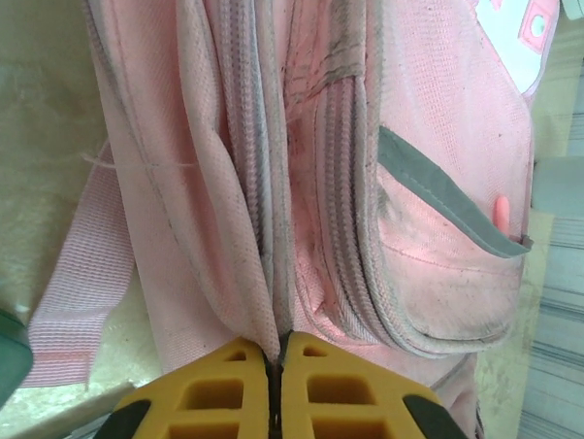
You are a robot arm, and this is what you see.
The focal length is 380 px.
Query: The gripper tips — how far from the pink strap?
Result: 3.4 in.
